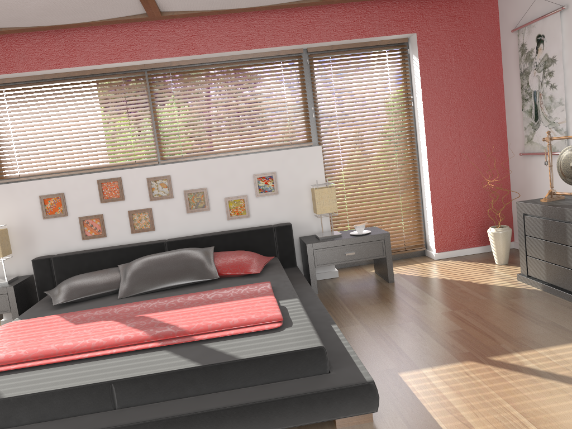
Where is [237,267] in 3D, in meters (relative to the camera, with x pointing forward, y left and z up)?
(3.65, 0.36, -0.39)

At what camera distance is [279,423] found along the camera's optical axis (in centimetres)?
202

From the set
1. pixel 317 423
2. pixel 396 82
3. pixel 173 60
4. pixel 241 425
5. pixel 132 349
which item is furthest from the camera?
pixel 396 82

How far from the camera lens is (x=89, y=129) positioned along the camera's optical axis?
4.47m

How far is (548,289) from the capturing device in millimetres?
3402

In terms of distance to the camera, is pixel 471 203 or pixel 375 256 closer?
pixel 375 256

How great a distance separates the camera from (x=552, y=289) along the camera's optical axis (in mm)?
3359

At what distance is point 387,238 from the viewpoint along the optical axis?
4082mm

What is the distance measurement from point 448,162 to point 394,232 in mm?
836

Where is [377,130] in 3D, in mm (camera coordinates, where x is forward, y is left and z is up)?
(4774, -880, 810)

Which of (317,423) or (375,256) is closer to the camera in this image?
(317,423)

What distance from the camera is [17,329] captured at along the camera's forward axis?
9.55 ft

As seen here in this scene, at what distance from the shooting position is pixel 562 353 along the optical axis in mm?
2493

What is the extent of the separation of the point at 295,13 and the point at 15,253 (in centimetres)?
316

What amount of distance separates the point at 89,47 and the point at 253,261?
7.56ft

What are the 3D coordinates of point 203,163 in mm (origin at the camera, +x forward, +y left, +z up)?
(4282, 712, 437)

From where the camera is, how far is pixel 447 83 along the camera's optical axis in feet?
15.0

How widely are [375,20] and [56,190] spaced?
10.3 ft

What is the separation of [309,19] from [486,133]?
6.41 ft

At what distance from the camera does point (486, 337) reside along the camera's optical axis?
2.81 meters

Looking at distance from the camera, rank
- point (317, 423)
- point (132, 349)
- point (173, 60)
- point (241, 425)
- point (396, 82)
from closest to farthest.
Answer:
point (241, 425)
point (317, 423)
point (132, 349)
point (173, 60)
point (396, 82)

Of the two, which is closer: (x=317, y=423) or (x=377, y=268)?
(x=317, y=423)

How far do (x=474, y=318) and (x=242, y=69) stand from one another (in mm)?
2898
